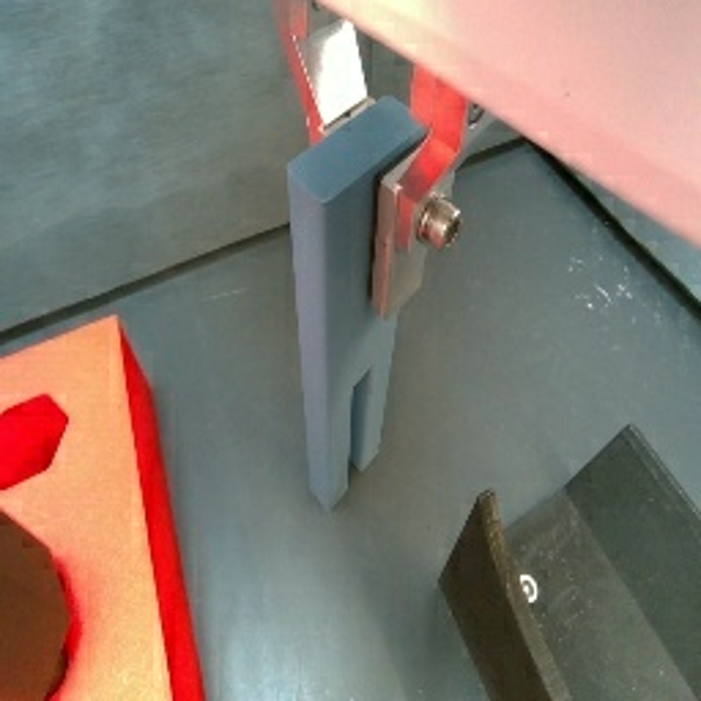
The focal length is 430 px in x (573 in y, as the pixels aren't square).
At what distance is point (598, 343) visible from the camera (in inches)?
10.84

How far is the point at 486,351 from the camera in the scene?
0.27m

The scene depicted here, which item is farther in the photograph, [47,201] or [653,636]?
[47,201]

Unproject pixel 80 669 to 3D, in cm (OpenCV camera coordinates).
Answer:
(-9.0, 8.1, 14.6)

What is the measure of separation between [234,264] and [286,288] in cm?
4.3

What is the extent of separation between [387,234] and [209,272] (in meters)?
0.21

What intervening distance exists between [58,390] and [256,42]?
0.699 feet

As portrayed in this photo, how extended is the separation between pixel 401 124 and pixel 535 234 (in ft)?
0.79

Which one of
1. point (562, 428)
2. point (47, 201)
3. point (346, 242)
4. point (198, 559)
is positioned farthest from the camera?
point (47, 201)

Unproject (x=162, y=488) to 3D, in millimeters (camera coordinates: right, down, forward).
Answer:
(-91, 52, 217)

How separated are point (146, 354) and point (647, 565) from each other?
0.28m

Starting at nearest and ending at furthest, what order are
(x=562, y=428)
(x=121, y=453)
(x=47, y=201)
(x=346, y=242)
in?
1. (x=346, y=242)
2. (x=121, y=453)
3. (x=562, y=428)
4. (x=47, y=201)

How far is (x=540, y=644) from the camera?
0.14 m

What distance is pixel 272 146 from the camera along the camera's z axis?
309 millimetres

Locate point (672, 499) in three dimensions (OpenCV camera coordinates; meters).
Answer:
(0.148, 0.049, 0.191)

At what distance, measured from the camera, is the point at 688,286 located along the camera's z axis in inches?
11.22

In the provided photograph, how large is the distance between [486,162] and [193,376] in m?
0.27

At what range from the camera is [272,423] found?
0.25 m

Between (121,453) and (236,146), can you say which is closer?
(121,453)

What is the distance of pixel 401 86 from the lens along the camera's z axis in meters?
0.33

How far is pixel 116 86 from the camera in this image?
0.27 m

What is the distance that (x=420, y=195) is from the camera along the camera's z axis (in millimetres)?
114

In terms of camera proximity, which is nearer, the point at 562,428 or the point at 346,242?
the point at 346,242
